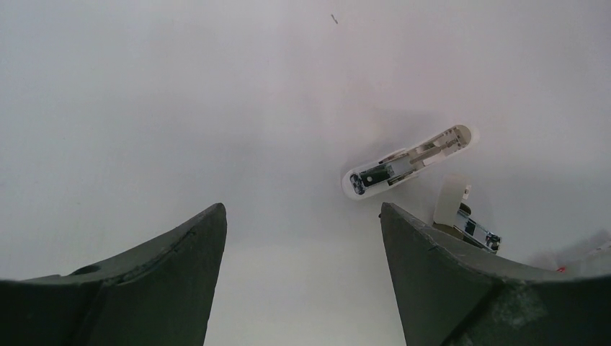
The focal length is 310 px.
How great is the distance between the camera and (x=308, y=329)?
0.23 m

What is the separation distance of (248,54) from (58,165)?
177mm

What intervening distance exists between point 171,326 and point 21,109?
243 millimetres

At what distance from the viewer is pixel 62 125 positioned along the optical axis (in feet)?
0.76

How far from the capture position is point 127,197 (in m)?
0.23

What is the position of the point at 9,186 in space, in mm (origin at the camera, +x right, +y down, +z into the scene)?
(-207, 7, 213)

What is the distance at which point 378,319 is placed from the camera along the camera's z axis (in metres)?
0.24

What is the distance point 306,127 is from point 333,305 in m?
0.15

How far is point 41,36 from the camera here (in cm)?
25.0

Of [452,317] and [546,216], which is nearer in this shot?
[452,317]

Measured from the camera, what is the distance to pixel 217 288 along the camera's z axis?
222 mm

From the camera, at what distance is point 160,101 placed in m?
0.26

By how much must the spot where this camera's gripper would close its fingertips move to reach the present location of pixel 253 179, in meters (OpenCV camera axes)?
(-0.042, -0.015, 0.104)

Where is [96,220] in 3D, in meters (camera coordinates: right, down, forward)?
(-0.150, 0.032, 0.219)

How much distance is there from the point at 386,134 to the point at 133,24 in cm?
24.8

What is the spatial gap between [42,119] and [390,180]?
276 mm

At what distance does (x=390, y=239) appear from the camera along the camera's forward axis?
134 mm

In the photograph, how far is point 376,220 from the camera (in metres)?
0.27

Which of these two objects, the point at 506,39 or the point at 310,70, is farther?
the point at 506,39

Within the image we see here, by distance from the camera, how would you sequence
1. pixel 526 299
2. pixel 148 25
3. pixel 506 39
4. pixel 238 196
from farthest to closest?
1. pixel 506 39
2. pixel 148 25
3. pixel 238 196
4. pixel 526 299

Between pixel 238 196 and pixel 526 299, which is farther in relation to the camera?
pixel 238 196

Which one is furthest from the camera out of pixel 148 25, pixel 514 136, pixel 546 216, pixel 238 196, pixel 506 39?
pixel 506 39

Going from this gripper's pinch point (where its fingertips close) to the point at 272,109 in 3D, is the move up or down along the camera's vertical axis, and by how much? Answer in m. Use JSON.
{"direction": "up", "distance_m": 0.076}

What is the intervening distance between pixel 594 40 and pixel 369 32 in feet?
1.07

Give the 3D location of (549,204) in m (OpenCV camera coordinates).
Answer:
(0.244, 0.029, 0.311)

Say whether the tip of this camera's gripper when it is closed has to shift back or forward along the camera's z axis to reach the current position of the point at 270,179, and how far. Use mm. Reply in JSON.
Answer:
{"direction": "forward", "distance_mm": 107}

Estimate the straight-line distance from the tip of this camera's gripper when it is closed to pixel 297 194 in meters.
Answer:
0.11
